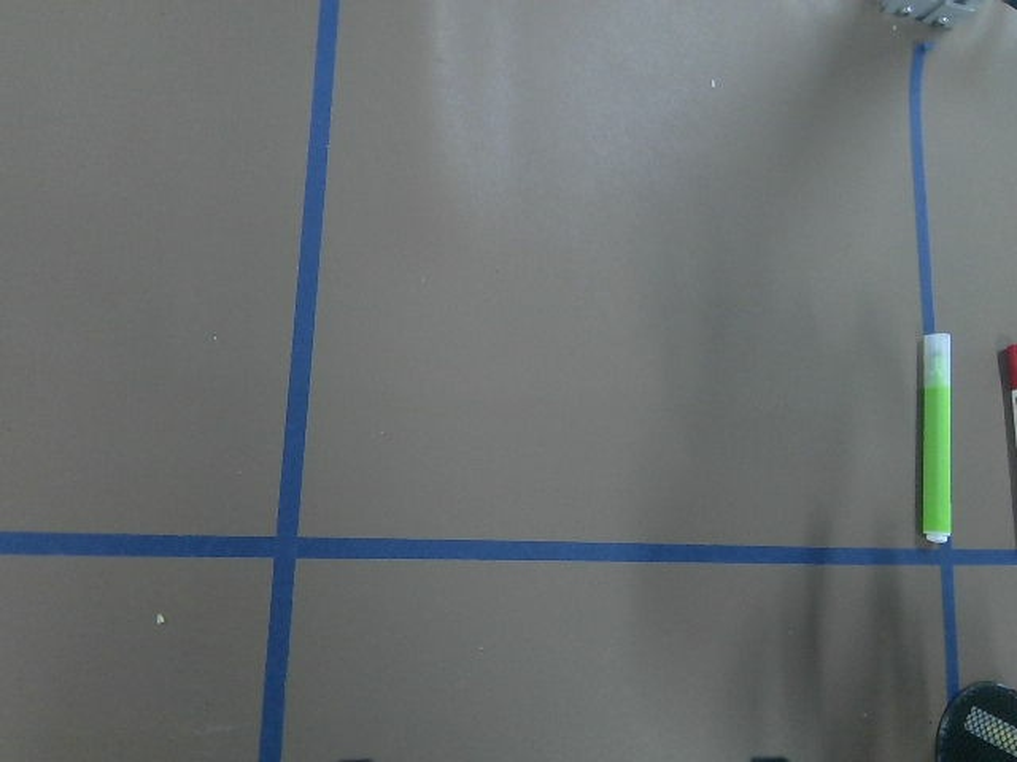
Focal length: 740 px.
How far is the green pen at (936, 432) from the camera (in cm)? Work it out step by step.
Physical size ≈ 13.4 cm
Endpoints: (936, 334), (936, 542)
Size in pixels = 542 - 334 = 208 px
Distance from the camera = focal length · physical size / size in pixels = 740 · 13.4 / 208 = 47.7 cm
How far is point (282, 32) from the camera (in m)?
0.395
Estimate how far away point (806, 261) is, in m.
0.471
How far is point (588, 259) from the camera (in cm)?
42.8
